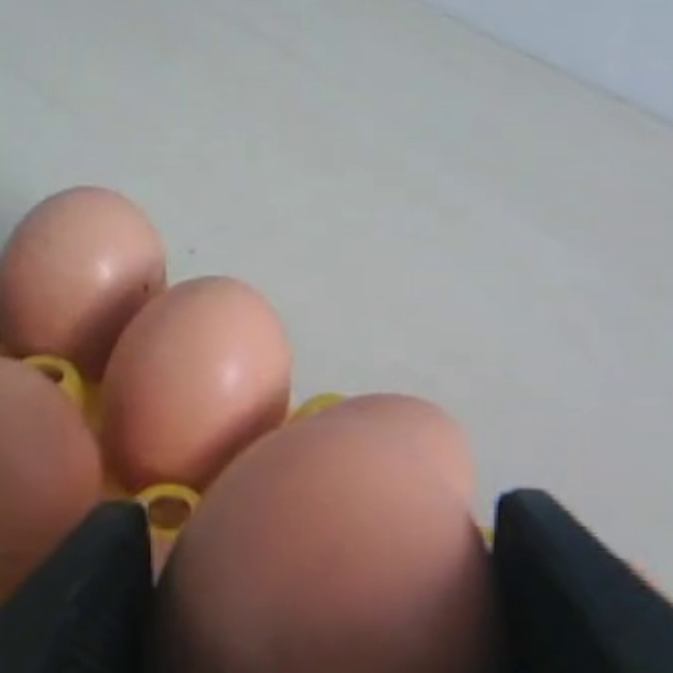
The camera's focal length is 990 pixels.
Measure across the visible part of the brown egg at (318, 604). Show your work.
Real size ~ 3.7 cm
Edges: (155, 604), (495, 604)
Apparent size = 495 - 155 = 340 px
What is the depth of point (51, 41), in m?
0.440
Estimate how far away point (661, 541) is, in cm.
27.0
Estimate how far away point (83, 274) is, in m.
0.233
